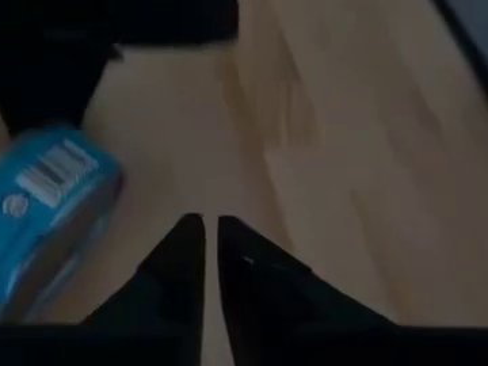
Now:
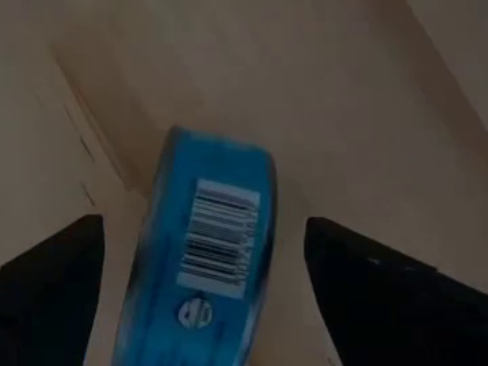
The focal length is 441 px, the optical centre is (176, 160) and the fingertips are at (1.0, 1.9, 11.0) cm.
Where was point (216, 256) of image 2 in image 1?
[50, 176]
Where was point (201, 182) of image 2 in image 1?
[66, 140]
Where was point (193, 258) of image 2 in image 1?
[35, 170]
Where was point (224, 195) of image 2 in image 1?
[75, 151]
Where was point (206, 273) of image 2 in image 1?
[38, 182]
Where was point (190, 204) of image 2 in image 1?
[50, 146]
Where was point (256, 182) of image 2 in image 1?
[97, 156]
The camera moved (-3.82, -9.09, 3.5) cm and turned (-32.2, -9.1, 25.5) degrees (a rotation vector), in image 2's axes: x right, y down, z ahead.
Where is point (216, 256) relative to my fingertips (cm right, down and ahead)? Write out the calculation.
Same point in image 1: (50, 176)
Lens distortion: small
Without the rotation = (50, 176) rotated by (32.2, 9.1, -25.5) degrees = (75, -37)
Parallax in y = -37 − 256 = -293 px
Pixels from centre = -37 − 160 = -197 px
Depth = (focal length × move down − pixels from centre × move ahead) / parallax = (441 × (-9.09) − (-197) × 3.5) / (-293) = (-4008.69 − (-689.5)) / (-293) = -3319.19 / (-293) = 11.3 cm
Right of the camera = (x − centre x) × depth / focal length = (216 − 176) × 11.3 / 441 = 1.0 cm
Down from the camera = (y − centre y) × depth / focal length = (256 − 160) × 11.3 / 441 = 2.5 cm
From the fingertips = (right, down, depth) − fingertips = (1.0, 2.5, 11.3) − (1.0, 1.9, 11.0) = (0.0, 0.6, 0.3) cm
Is that point where the fingertips would close? yes
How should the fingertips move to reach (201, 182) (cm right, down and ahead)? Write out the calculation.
Same point in image 1: (66, 140)
Lens distortion: small
Without the rotation = (66, 140) rotated by (32.2, 9.1, -25.5) degrees = (67, -85)
Parallax in y = -85 − 182 = -267 px
Pixels from centre = -85 − 160 = -245 px
Depth = (focal length × move down − pixels from centre × move ahead) / parallax = (441 × (-9.09) − (-245) × 3.5) / (-267) = (-4008.69 − (-857.5)) / (-267) = -3151.19 / (-267) = 11.8 cm
Right of the camera = (x − centre x) × depth / focal length = (201 − 176) × 11.8 / 441 = 0.7 cm
Down from the camera = (y − centre y) × depth / focal length = (182 − 160) × 11.8 / 441 = 0.6 cm
From the fingertips = (right, down, depth) − fingertips = (0.7, 0.6, 11.8) − (1.0, 1.9, 11.0) = (-0.3, -1.3, 0.8) cm
Is that point where the fingertips would close? maybe
